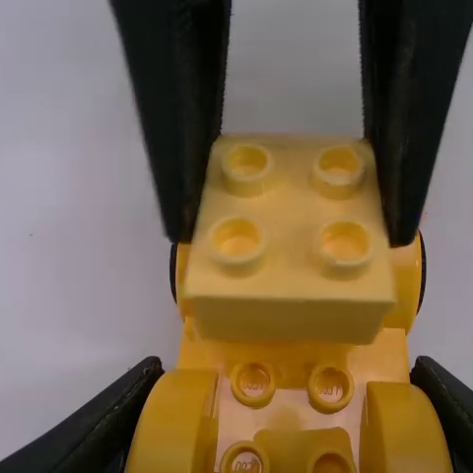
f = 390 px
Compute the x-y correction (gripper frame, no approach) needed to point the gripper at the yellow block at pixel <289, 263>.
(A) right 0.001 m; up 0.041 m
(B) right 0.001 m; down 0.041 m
(A) right 0.001 m; up 0.041 m
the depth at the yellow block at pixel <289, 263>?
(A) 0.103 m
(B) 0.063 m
(B) 0.063 m
